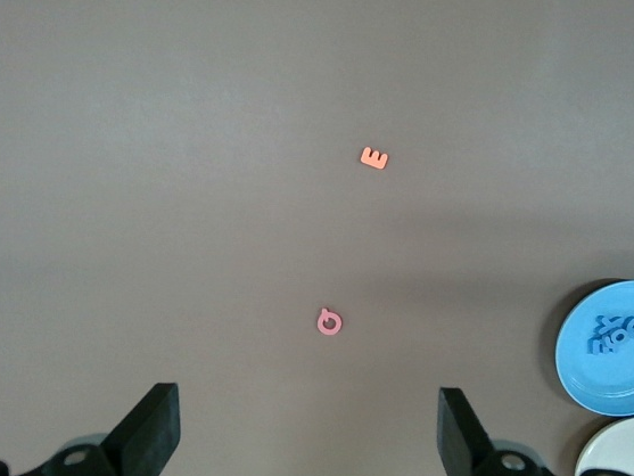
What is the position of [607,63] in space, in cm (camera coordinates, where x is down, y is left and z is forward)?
(-22.6, -37.4, 54.9)

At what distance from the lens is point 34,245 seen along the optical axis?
2.011 feet

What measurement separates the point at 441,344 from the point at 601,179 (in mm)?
312

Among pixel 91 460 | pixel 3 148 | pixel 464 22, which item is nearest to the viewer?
pixel 91 460

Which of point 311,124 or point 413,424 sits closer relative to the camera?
point 311,124

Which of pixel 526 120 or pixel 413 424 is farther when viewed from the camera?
pixel 413 424

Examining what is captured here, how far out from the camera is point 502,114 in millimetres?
564

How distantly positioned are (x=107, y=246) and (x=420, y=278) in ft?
1.408

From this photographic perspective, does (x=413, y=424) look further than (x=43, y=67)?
Yes

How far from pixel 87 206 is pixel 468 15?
1.822ft

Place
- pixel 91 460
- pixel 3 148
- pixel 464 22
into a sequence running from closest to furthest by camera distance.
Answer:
pixel 91 460, pixel 464 22, pixel 3 148

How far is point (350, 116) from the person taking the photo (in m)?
0.571

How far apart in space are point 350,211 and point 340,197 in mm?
22

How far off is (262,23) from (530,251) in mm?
464

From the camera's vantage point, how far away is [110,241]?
60.9cm

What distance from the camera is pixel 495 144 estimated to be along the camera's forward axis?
57.0cm

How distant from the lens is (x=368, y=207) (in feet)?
1.932

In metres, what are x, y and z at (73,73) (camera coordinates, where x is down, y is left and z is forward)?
(-0.210, 0.311, 0.575)

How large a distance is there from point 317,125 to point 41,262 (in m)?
0.419

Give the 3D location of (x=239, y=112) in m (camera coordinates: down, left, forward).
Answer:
(-0.162, 0.099, 0.575)

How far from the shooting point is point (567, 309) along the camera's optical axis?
602 mm

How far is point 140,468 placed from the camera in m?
0.124

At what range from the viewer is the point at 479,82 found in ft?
1.833
